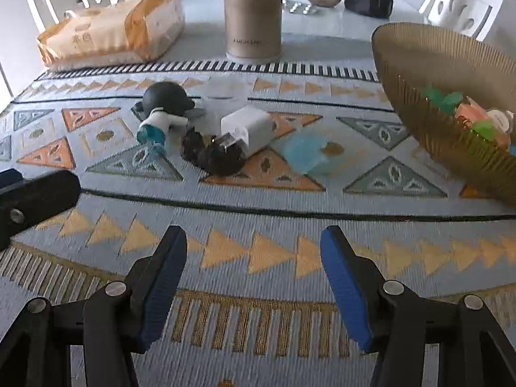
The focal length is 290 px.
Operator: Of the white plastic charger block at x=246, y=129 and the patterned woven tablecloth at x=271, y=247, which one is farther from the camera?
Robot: the white plastic charger block
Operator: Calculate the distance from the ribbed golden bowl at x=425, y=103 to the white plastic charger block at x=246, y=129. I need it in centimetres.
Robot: about 11.9 centimetres
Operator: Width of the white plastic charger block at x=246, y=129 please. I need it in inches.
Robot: about 1.4 inches
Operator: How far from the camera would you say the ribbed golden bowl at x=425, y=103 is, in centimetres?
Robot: about 14.6 centimetres
